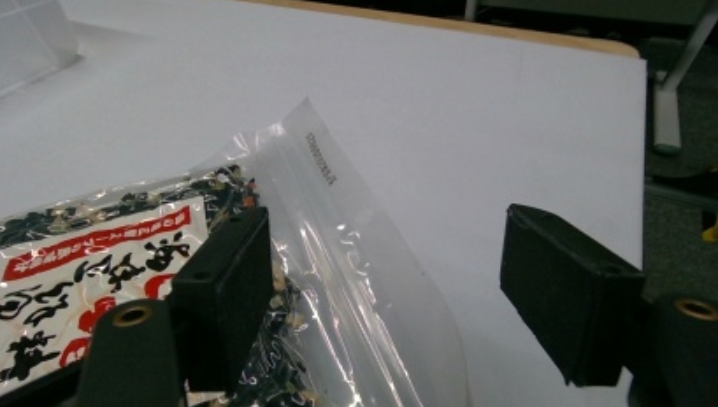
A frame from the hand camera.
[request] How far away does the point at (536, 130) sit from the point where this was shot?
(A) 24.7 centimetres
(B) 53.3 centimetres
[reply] A
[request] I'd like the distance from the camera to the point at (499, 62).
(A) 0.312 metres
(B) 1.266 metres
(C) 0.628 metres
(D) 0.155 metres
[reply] A
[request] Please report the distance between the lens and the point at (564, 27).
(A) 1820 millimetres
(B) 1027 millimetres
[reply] A
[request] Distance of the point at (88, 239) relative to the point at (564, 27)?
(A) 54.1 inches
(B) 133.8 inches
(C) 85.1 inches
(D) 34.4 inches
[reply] C
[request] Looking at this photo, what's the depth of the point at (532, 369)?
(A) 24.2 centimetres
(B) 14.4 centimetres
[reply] B
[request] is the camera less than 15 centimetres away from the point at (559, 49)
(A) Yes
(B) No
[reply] B
